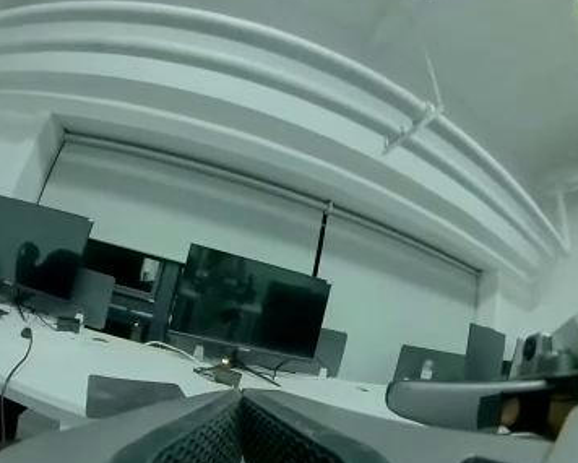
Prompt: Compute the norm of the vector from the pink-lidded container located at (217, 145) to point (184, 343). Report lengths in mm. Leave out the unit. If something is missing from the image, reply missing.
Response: missing

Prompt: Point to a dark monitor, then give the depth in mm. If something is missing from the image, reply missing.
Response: (255, 302), 893 mm

